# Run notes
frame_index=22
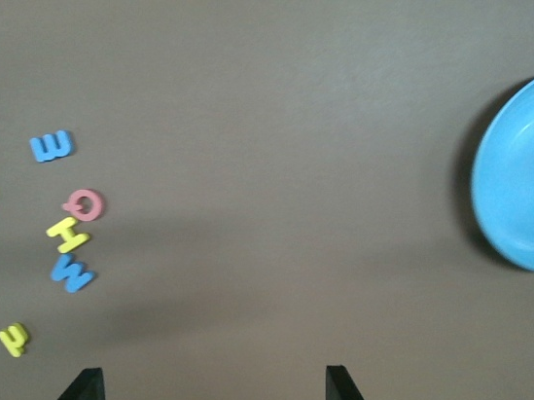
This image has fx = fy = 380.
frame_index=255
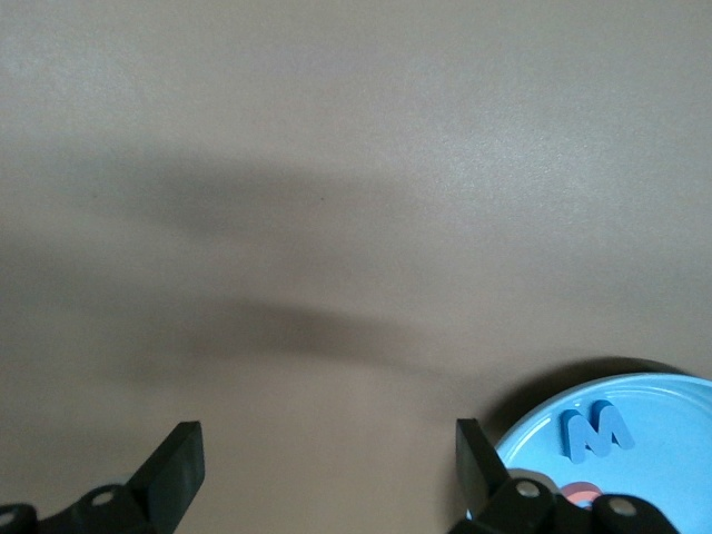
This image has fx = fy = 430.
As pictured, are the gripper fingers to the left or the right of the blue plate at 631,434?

left

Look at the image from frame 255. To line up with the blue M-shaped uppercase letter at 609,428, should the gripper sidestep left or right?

right

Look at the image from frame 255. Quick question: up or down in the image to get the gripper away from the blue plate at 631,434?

up

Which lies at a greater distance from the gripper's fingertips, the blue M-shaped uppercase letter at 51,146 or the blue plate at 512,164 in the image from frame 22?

blue plate

